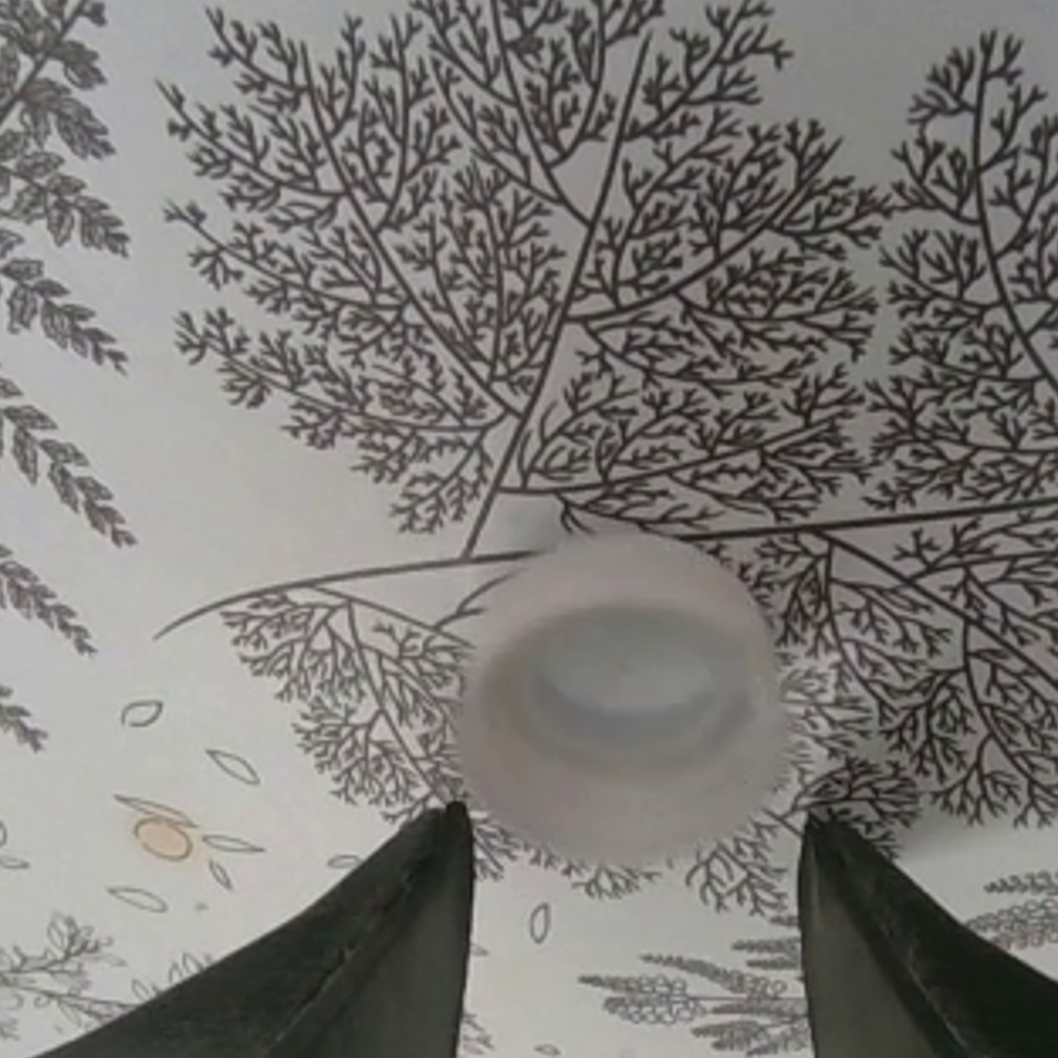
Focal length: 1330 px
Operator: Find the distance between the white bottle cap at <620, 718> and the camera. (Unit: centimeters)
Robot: The camera is 14.3 centimeters from the white bottle cap at <620, 718>.
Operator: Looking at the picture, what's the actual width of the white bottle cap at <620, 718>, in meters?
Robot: It's about 0.034 meters across.
